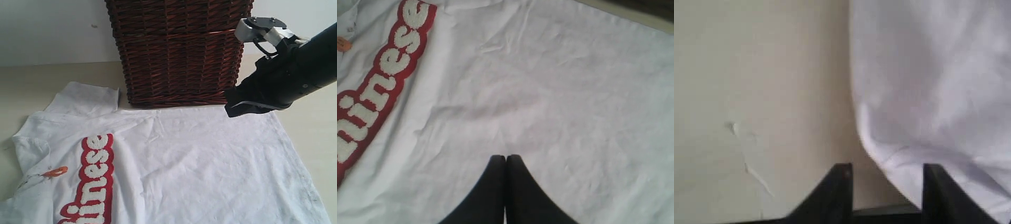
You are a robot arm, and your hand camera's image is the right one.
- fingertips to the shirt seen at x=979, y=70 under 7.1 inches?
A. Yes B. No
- A
